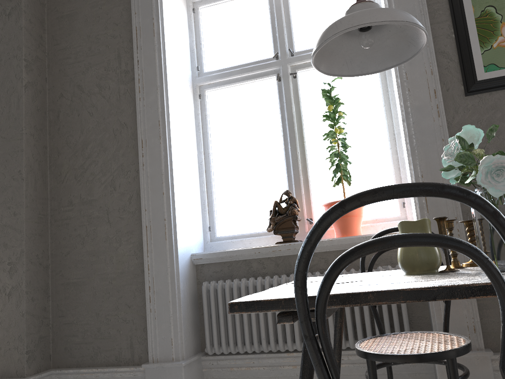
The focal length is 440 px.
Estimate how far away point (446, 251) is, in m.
1.32
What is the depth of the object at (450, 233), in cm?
145.5
